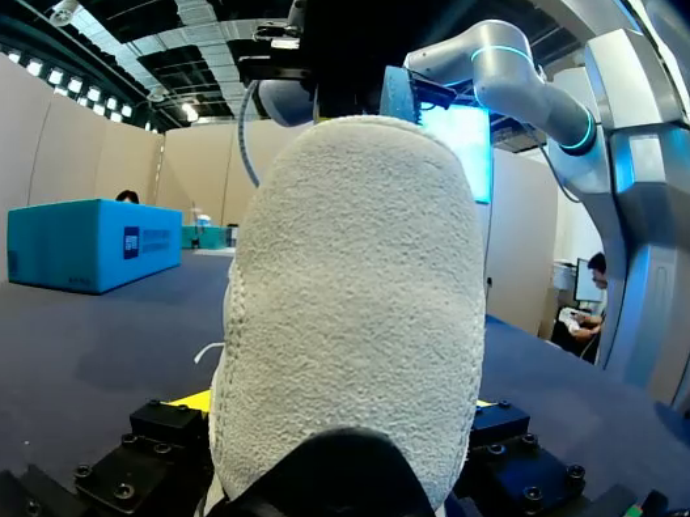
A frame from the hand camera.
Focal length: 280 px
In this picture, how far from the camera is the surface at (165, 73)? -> Maybe 3.41 metres.
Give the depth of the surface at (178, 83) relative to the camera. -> Roughly 3.74 metres from the viewpoint.
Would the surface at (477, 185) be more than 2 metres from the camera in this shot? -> No.
